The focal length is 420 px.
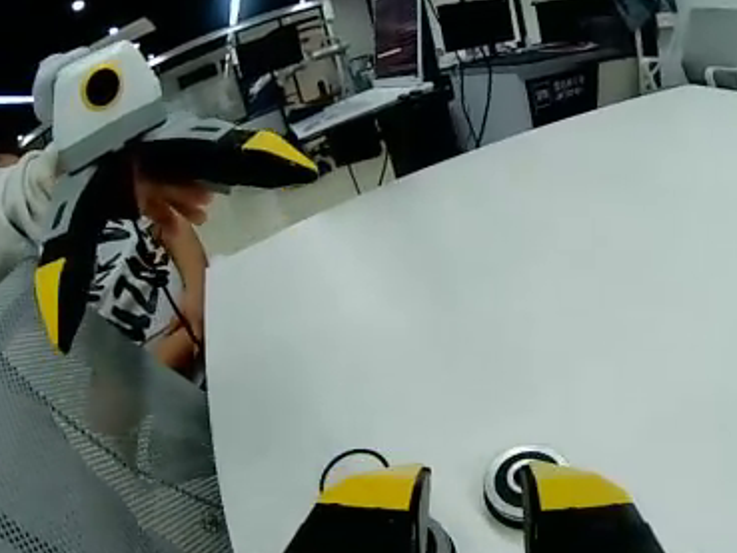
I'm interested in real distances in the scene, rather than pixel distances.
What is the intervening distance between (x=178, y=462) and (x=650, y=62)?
2.653m

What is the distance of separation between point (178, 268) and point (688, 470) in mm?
836

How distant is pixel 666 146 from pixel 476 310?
1.406ft

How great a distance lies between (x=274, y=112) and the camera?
12.069 feet

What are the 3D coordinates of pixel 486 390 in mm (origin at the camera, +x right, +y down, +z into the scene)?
(70, 70, 244)

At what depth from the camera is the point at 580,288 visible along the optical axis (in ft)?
0.952

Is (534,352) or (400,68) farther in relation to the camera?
(400,68)

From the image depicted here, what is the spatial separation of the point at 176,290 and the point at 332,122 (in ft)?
1.393

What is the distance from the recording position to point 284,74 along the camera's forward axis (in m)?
3.747

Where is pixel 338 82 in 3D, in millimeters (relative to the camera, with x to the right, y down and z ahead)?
(-419, -2178, 4469)

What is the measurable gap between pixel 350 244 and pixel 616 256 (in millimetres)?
291

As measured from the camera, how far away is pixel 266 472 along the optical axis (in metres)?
0.246

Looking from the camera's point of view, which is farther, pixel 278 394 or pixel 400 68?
pixel 400 68

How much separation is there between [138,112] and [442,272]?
0.922 feet

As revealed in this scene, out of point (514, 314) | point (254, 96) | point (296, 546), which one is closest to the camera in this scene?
point (296, 546)

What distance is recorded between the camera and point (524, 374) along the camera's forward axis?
0.796 ft

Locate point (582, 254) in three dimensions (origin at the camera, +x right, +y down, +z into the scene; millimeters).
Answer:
(181, -19, 327)

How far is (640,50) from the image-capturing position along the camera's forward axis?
180.2 centimetres

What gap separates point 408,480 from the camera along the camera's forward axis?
0.330 feet

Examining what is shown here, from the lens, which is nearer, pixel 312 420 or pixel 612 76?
pixel 312 420

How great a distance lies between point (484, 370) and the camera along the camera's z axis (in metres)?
0.259

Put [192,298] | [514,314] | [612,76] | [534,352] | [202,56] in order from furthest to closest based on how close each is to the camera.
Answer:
[202,56] → [612,76] → [192,298] → [514,314] → [534,352]

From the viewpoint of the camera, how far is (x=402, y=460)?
22.3 cm
